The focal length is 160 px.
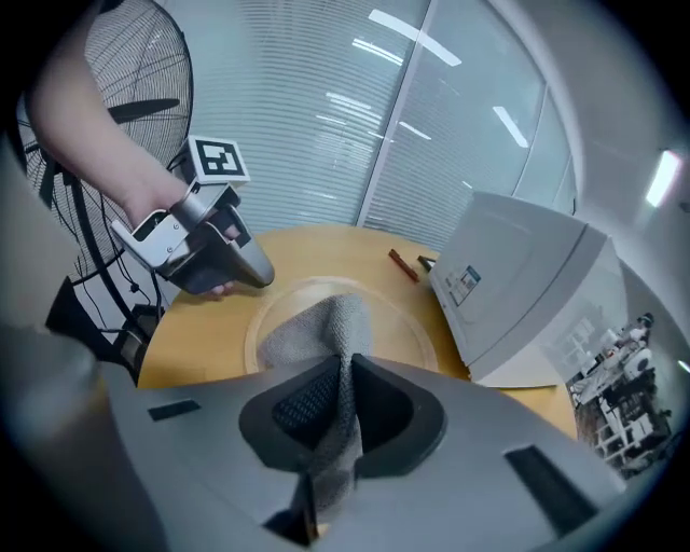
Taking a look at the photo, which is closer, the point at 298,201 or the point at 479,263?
the point at 479,263

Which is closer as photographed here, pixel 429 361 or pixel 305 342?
pixel 305 342

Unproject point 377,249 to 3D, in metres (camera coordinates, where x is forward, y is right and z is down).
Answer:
(0.513, 0.102, -0.081)

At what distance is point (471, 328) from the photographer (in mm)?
207

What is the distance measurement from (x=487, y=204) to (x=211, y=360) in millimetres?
474

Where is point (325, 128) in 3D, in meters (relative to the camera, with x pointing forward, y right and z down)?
(0.479, -0.077, -0.539)

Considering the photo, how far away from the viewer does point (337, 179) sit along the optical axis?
613 millimetres

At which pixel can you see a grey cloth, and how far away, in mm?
(325,325), 122 mm

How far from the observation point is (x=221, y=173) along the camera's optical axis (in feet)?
0.42

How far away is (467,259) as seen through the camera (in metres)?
0.27

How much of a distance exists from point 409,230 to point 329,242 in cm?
56.8

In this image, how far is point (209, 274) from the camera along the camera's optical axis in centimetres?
16.6

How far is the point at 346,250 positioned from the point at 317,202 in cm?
34.0

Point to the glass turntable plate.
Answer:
[399,325]

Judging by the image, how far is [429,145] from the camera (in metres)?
0.58

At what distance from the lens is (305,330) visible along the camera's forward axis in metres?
0.12

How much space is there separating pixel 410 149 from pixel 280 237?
2.174 ft

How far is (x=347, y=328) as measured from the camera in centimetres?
11.1

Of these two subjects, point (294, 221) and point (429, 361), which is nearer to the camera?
point (429, 361)
